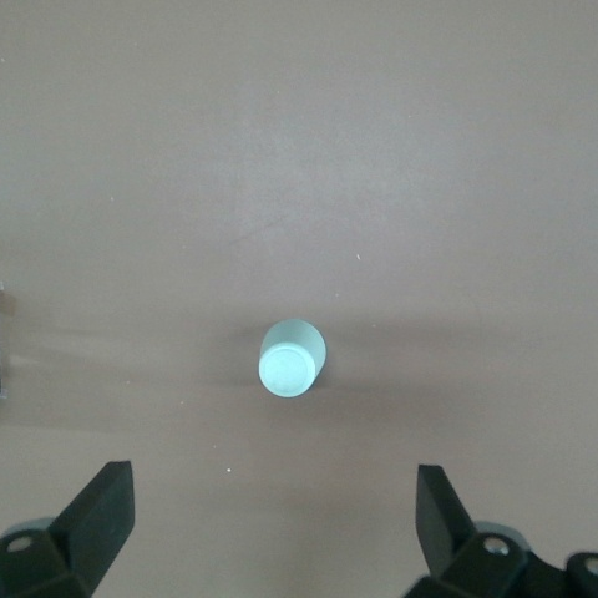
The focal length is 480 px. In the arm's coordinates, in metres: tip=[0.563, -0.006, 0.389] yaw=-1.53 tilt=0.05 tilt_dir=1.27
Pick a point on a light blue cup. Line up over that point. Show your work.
Light blue cup: at (293, 345)
Going straight down, the gripper lands at: (317, 319)
Offset right in the picture ≈ -0.021 m
Offset up in the picture ≈ -0.014 m
Picture right, in the arm's axes = (cos(yaw), sin(yaw)) = (cos(-1.53), sin(-1.53)) = (0.041, -0.999)
Picture up, in the arm's axes = (-sin(yaw), cos(yaw)) = (0.999, 0.041)
Move = offset right × picture right + offset up × picture up = -0.021 × (0.041, -0.999) + (-0.014) × (0.999, 0.041) = (-0.015, 0.020) m
Goal = tip + move = (0.563, -0.006) + (-0.015, 0.020) = (0.548, 0.014) m
Distance to move = √((-0.015)² + 0.020²) = 0.025 m
Lined up before moving (within 0.02 m)? 0.025 ≥ 0.02, so no
